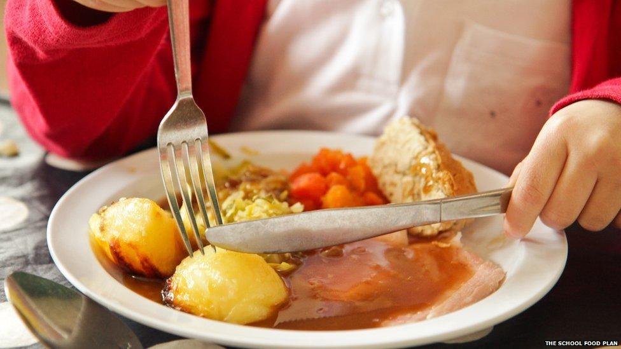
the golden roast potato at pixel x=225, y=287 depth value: 36.0 cm.
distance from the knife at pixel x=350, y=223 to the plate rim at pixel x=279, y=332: 6.7 cm.
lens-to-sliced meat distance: 37.3 cm.
